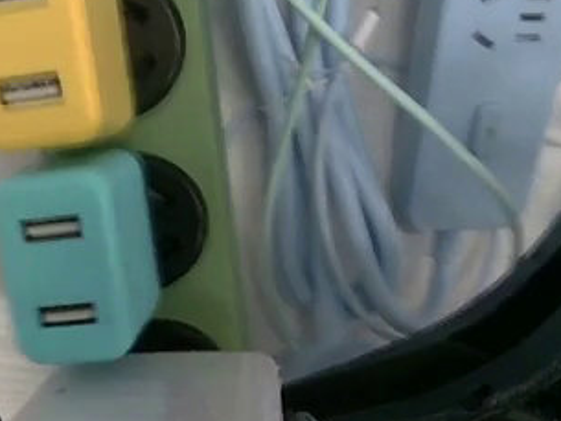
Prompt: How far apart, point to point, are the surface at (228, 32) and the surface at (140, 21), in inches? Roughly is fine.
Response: 4 in

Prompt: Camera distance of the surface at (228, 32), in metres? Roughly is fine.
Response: 0.25 m

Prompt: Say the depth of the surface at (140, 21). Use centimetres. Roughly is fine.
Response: 16 cm

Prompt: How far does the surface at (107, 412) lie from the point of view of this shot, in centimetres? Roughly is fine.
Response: 13 cm

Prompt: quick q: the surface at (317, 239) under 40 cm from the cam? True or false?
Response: true

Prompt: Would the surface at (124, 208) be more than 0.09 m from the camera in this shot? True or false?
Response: true

